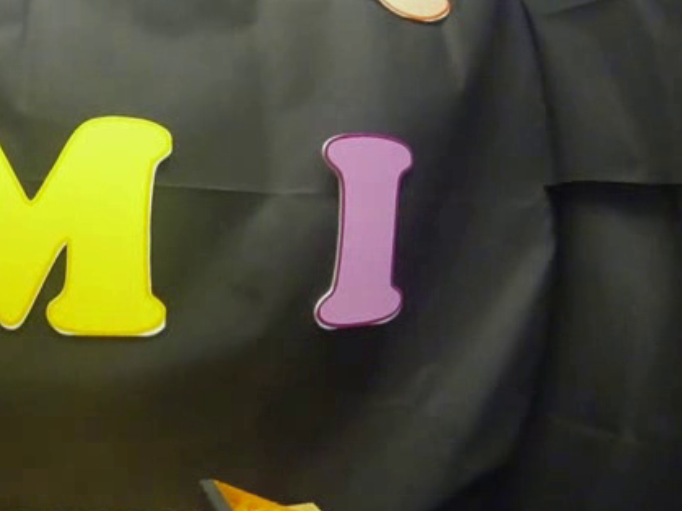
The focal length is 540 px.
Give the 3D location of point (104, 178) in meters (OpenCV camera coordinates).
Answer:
(-0.284, -0.111, 0.585)

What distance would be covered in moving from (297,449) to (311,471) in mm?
63

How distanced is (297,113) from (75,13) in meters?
0.350

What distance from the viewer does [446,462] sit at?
886 mm

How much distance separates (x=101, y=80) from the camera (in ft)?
1.953

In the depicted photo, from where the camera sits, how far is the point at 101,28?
60.3 centimetres

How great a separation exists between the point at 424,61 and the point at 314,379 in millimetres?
591

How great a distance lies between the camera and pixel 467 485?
3.025 ft

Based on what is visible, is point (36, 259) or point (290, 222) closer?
point (36, 259)

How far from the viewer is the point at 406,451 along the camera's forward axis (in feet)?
2.762

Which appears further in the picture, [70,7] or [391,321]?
[391,321]

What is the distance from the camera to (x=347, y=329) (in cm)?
76.1

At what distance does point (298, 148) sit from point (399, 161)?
6.56 inches

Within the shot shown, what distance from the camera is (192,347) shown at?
2.116 feet

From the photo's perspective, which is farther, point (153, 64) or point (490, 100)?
point (490, 100)

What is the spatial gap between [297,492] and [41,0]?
37.25 inches

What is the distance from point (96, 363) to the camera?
0.586 m

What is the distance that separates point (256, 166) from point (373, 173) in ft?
0.593

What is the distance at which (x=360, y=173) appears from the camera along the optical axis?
75.4 cm

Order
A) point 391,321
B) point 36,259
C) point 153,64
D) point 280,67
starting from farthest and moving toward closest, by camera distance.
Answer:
point 391,321 > point 280,67 > point 153,64 > point 36,259

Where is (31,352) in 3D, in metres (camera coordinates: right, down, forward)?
(-0.371, 0.140, 0.545)

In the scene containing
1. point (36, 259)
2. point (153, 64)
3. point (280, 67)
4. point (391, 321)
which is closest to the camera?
point (36, 259)

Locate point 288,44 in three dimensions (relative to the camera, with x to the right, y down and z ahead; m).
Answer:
(-0.049, -0.350, 0.727)
